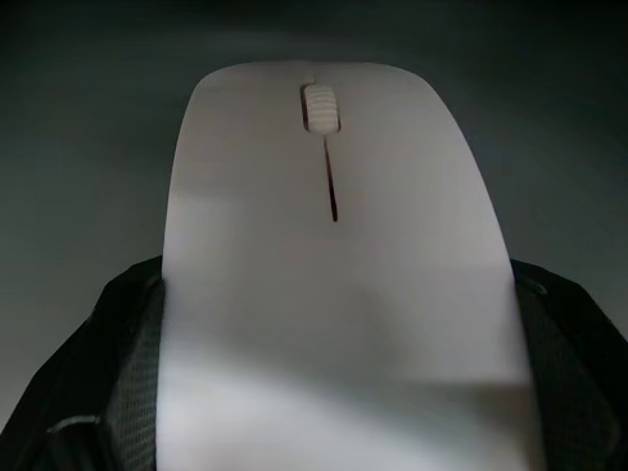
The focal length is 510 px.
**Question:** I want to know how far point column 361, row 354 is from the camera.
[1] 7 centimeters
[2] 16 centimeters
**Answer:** 1

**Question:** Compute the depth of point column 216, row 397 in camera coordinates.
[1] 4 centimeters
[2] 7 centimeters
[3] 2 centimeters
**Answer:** 2

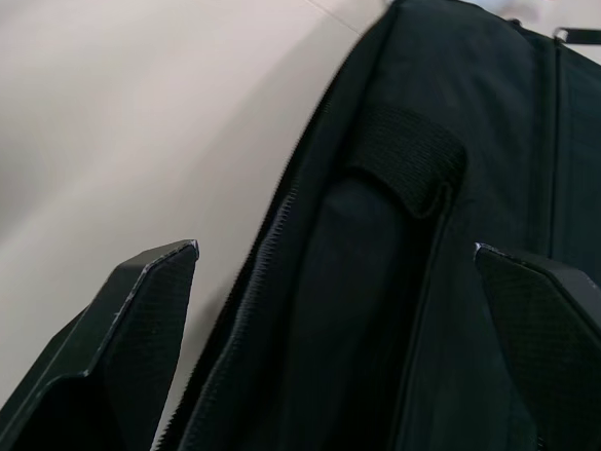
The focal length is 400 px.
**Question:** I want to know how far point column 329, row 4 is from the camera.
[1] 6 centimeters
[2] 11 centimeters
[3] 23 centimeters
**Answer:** 3

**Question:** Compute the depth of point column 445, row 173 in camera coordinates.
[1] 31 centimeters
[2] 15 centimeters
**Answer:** 2

